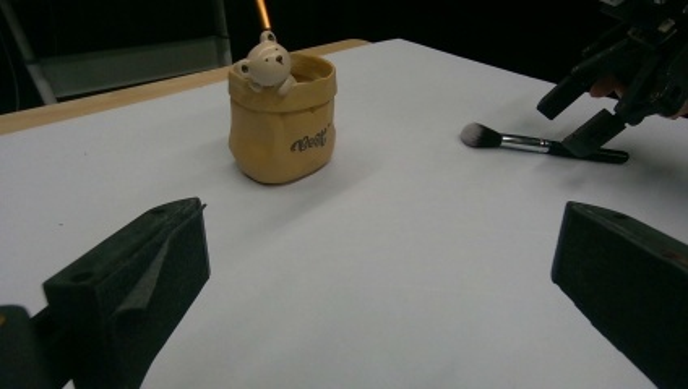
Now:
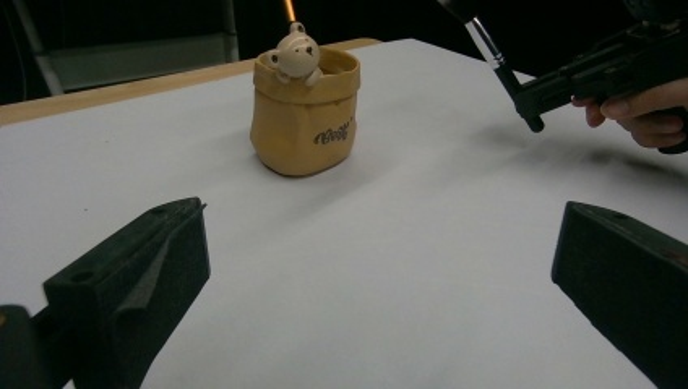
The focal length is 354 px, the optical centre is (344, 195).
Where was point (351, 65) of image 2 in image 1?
[326, 71]
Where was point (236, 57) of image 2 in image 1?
[229, 60]
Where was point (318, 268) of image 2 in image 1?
[293, 278]
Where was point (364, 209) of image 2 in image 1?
[342, 216]
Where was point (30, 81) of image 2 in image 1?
[22, 90]
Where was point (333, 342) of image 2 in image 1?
[304, 355]
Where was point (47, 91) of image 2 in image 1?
[40, 100]
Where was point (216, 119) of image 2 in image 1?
[198, 127]
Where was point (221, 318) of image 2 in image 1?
[192, 333]
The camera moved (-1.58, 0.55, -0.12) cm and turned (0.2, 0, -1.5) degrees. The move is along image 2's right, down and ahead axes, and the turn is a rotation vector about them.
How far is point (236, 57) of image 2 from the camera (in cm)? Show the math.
In image 1: (229, 60)
Lens distortion: small
With the camera's turn undone = (229, 60) rotated by (-0.2, 0, 1.5) degrees = (233, 58)
Parallax in x = 233 - 236 = -3 px, too small to triangulate
Depth ≈ 169.7 cm
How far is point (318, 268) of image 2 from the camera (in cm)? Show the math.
In image 1: (293, 278)
Lens distortion: small
With the camera's turn undone = (293, 278) rotated by (-0.2, 0, 1.5) degrees = (291, 278)
Parallax in x = 291 - 318 = -27 px
Pixels from centre = 291 - 344 = -53 px
Depth = (focal length × move right - pixels from centre × move ahead) / parallax = (354 × (-1.58) - (-53) × (-0.12)) / (-27) = (-559.32 - 6.36) / (-27) = -565.68 / (-27) = 21.0 cm
